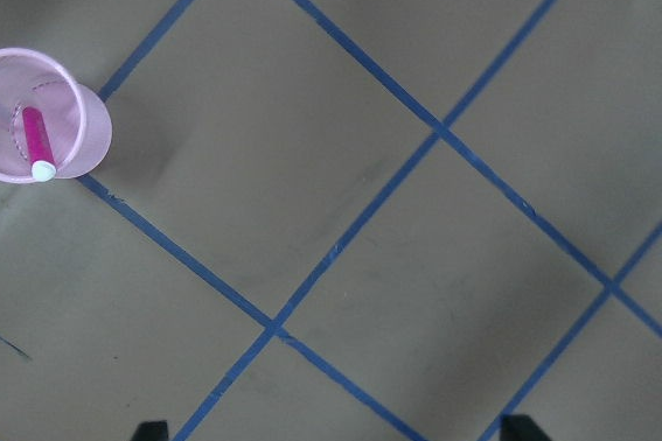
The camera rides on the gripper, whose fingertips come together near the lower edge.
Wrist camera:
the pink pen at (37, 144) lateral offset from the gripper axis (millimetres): 189 to the left
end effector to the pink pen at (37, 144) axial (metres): 0.229
